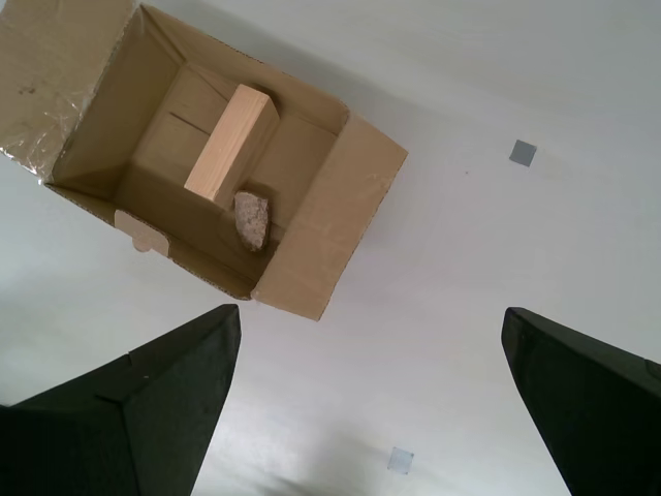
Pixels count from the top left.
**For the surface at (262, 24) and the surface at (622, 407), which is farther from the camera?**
The surface at (262, 24).

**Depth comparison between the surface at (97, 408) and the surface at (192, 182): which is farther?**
The surface at (192, 182).

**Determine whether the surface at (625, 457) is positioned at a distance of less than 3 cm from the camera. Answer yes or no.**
No.

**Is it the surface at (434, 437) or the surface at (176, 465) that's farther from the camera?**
The surface at (434, 437).

